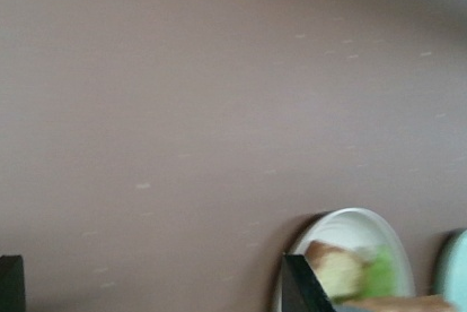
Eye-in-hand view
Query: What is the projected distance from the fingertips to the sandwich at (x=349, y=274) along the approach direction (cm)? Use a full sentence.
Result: The approach-axis offset between the TCP and the sandwich at (x=349, y=274) is 21.9cm.
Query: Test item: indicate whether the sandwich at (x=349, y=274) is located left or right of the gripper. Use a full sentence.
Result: Horizontally, the sandwich at (x=349, y=274) is offset from the gripper to the right.
